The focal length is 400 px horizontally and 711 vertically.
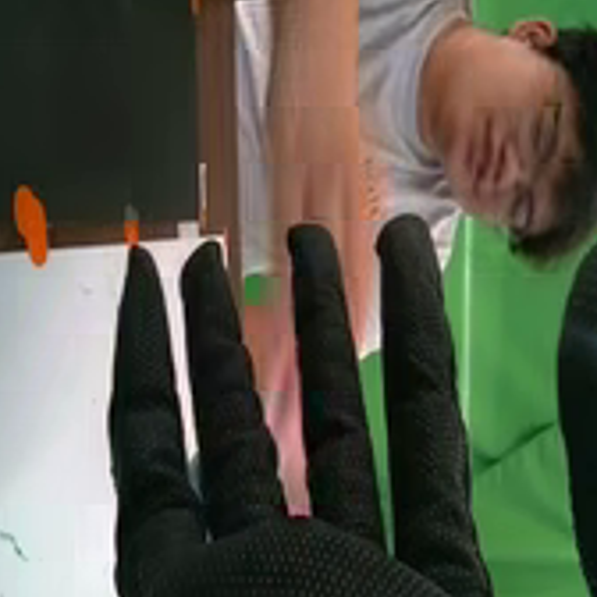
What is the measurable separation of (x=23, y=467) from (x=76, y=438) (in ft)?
0.116

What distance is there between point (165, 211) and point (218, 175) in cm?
13.4

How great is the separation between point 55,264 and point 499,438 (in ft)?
5.425

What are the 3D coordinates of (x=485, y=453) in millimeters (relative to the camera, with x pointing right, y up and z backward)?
(737, -344, -1552)

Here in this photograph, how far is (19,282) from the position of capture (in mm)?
179

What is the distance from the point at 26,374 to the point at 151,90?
0.519 ft

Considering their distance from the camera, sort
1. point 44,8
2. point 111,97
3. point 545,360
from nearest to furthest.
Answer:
1. point 44,8
2. point 111,97
3. point 545,360

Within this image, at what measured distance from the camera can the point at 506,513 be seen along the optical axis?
61.42 inches

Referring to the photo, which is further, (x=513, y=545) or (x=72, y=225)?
(x=513, y=545)

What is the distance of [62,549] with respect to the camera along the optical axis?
200 mm

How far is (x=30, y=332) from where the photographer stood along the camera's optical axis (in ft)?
0.602

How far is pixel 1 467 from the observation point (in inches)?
6.57

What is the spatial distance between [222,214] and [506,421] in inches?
56.90

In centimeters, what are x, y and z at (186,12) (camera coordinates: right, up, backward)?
(-10.0, 14.4, -36.7)

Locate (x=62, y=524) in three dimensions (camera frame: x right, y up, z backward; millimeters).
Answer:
(-119, -64, -201)

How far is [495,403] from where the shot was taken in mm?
1538

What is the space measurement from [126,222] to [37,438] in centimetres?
10.1

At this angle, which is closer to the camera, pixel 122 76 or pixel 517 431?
pixel 122 76

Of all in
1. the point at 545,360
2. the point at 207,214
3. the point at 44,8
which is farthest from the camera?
the point at 545,360

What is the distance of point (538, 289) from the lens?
1.514 meters

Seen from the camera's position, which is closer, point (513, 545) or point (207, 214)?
point (207, 214)

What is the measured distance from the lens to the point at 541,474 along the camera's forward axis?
153.1 centimetres

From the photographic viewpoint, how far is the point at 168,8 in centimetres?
33.2
